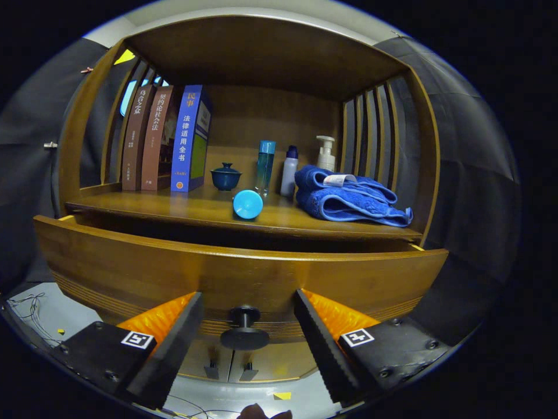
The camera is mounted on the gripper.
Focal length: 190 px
> Which one is more distant from the lens: the lidded teacup at (x=225, y=177) or the point at (x=329, y=171)?
the lidded teacup at (x=225, y=177)
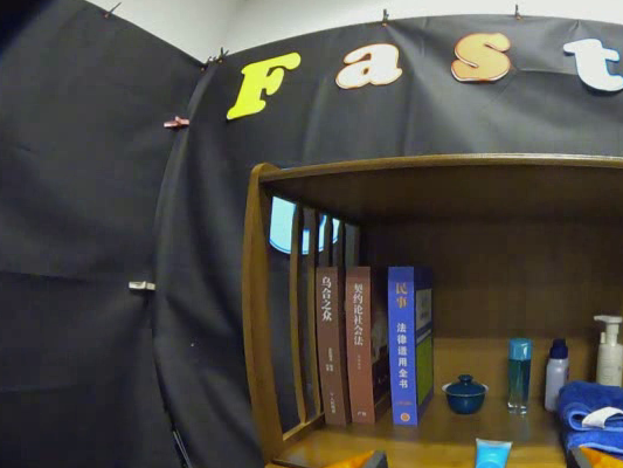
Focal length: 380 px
> Which one is more distant from the lens: the point at (x=606, y=357) or the point at (x=437, y=82)?
the point at (x=437, y=82)
